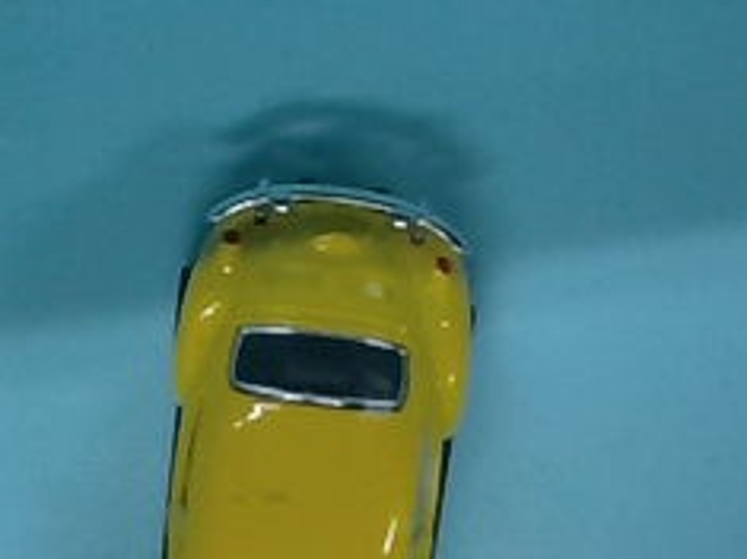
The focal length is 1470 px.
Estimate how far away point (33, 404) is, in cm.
24.6
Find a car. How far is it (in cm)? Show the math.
Location: (325, 316)
Endpoints: (168, 486), (440, 513)
Apparent span = sqrt((440 - 168)^2 + (513 - 486)^2) = 273 px
Real span: about 4.0 cm
Depth = focal length * real span / apparent span = 1470 * 4.0 / 273 = 21.5 cm
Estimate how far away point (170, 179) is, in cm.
23.3
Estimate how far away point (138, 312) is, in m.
0.24
